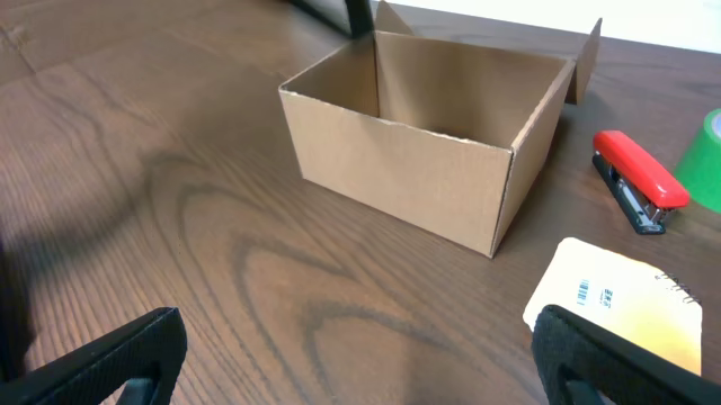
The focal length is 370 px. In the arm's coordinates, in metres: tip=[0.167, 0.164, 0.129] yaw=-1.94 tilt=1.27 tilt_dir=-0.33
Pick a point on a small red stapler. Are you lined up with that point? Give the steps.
Small red stapler: at (647, 190)
Where the gripper would land if lowered straight down: below the image
Gap right in the image ≈ 0.196 m
Gap up in the image ≈ 0.152 m
Image right, in the arm's axes = (cos(yaw), sin(yaw)) = (cos(-1.94), sin(-1.94)) = (-0.361, -0.933)
Image up, in the arm's axes = (-sin(yaw), cos(yaw)) = (0.933, -0.361)
Move = gap right × image right + gap up × image up = 0.196 × (-0.361, -0.933) + 0.152 × (0.933, -0.361) = (0.071, -0.238) m
New position = tip + move = (0.167, 0.164) + (0.071, -0.238) = (0.238, -0.074) m
Distance to move = √(0.071² + (-0.238)²) = 0.248 m
Lined up (within 0.02 m)? 0.248 ≥ 0.02, so no
